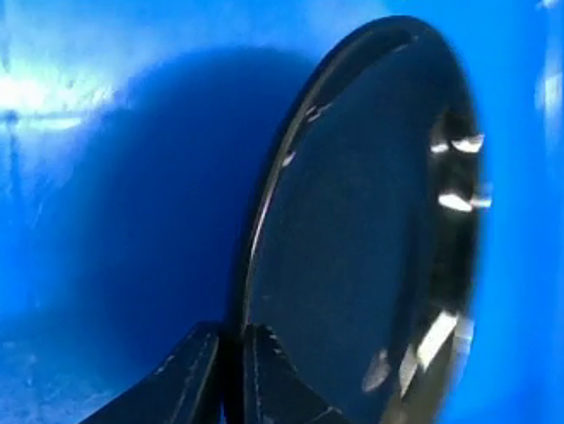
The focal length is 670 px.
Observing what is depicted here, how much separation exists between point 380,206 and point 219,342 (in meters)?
0.08

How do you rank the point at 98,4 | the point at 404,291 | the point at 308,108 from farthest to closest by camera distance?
the point at 404,291 → the point at 98,4 → the point at 308,108

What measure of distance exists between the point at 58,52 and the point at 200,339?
88 millimetres

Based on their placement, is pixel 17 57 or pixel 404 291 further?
pixel 404 291

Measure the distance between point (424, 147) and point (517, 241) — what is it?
109 mm

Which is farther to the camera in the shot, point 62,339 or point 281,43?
point 281,43

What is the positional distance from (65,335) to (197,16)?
0.318 feet

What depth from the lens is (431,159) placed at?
0.22 meters

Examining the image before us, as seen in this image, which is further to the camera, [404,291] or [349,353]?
[404,291]

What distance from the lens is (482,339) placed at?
0.29 metres

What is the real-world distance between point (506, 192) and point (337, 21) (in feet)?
0.38

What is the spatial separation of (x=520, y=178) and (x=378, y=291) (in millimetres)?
120

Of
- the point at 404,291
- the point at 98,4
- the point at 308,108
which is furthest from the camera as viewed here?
the point at 404,291

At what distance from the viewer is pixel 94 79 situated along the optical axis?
0.585 feet

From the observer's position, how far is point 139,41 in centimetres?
18.5

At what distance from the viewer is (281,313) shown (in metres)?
0.17

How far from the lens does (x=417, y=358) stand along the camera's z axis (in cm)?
23.0

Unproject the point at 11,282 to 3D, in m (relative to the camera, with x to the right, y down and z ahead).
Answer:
(-0.070, 0.018, 0.169)

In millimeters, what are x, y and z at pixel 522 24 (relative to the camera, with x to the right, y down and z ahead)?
(100, -78, 287)

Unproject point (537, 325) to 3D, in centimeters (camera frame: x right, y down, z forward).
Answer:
(11.9, 5.3, 30.9)

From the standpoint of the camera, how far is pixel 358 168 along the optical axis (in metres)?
0.19

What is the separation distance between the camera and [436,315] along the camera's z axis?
235mm

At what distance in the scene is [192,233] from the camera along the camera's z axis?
0.20 metres
